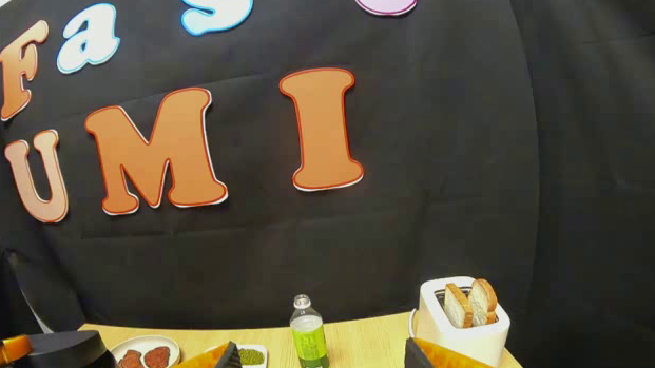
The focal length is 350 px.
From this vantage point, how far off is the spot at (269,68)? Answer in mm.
747 mm
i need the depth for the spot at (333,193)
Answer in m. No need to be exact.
0.81 m
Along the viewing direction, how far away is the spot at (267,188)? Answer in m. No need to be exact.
0.80 m
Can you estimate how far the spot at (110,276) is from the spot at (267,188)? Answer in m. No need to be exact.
0.60 m
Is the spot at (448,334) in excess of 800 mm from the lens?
no
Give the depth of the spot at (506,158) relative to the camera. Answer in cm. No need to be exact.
80 cm
